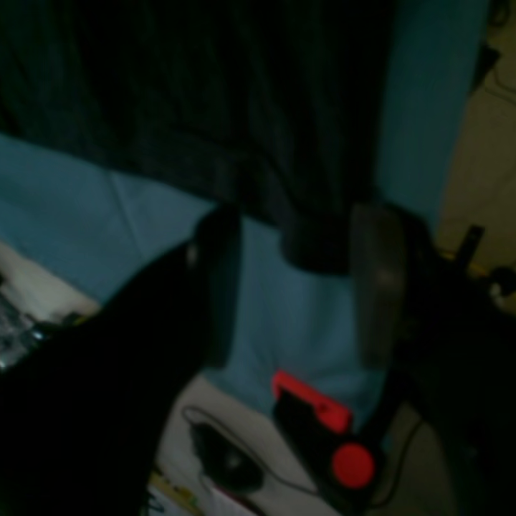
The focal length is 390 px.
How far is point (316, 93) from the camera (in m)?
0.125
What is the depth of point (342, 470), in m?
0.224
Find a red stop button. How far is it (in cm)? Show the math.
Position in the image: (354, 464)
Edge pixels: (332, 465), (375, 465)
Span in pixels = 375 - 332 = 43 px
True span ≈ 2.5 cm
Distance = focal length × true span / span in pixels = 390 × 2.5 / 43 = 22.7 cm
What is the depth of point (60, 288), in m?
0.504
